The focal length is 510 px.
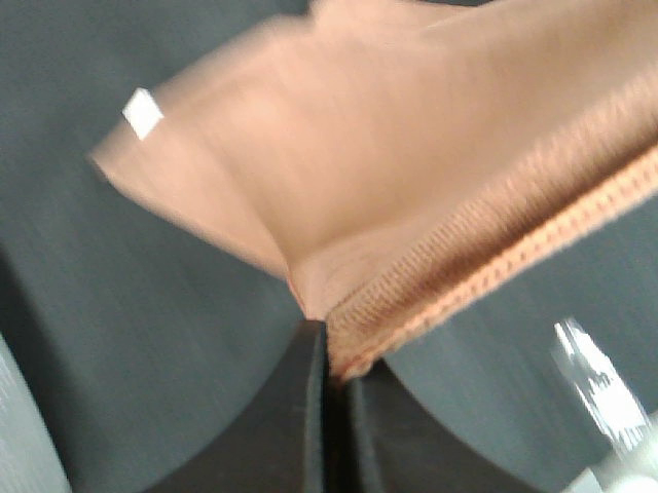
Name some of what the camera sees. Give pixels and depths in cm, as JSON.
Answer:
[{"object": "small white tag", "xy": [142, 114], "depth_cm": 44.6}]

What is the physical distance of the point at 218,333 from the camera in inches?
16.42

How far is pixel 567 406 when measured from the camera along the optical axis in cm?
40.7

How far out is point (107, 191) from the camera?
1.420ft

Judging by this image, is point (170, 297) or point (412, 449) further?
point (170, 297)

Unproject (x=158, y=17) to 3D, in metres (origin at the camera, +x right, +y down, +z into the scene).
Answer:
(-0.157, -0.192, 0.477)

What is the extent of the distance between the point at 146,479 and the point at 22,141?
0.29 metres

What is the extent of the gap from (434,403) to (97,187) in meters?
0.33

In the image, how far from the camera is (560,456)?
0.40m

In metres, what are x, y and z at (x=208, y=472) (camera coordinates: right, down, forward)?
(-0.014, 0.030, 0.062)

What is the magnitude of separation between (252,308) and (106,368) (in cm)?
12.0

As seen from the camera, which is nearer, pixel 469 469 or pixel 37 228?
pixel 469 469

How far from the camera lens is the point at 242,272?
43.1 centimetres

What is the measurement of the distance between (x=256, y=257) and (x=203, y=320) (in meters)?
0.07

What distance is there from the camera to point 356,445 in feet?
0.24

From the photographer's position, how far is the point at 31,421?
0.38 metres

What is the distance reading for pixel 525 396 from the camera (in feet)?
1.33
